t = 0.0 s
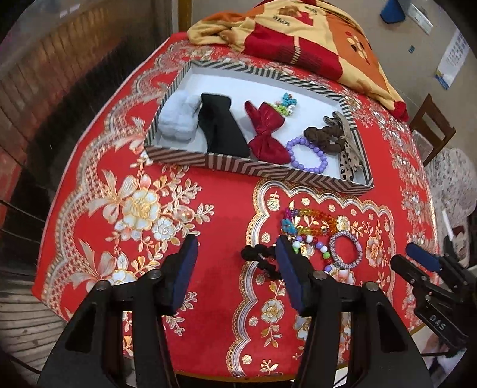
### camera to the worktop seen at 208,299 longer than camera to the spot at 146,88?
no

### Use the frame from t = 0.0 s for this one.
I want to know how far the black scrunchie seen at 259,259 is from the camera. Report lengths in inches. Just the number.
7.1

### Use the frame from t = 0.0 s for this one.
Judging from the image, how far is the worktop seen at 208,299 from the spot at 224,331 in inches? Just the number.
1.7

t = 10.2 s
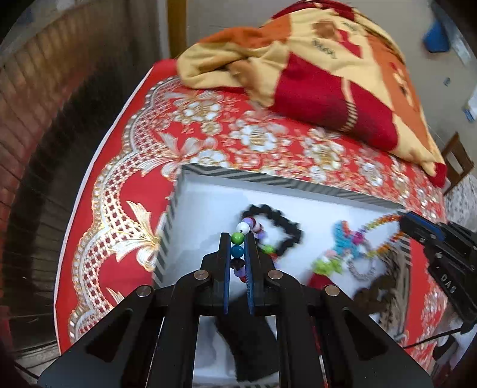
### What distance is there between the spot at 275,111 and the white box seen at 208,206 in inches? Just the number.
7.4

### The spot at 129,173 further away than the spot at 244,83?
no

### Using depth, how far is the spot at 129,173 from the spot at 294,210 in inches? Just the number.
8.1

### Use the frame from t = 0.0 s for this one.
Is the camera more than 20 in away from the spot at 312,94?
no

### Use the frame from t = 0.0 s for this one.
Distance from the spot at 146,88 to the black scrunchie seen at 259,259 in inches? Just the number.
14.1

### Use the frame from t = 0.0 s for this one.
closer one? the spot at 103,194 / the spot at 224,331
spot at 224,331

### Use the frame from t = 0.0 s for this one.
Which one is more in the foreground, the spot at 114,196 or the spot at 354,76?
spot at 114,196

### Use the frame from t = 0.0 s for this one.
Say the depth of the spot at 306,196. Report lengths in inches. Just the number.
9.8

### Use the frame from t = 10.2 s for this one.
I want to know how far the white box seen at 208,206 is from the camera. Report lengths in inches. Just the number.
7.8

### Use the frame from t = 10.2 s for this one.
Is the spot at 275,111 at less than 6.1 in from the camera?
no

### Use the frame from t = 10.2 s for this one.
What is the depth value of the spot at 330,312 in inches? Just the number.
2.1

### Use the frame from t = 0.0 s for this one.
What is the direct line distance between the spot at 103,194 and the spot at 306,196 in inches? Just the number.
11.1

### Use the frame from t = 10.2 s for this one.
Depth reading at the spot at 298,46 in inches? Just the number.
9.5

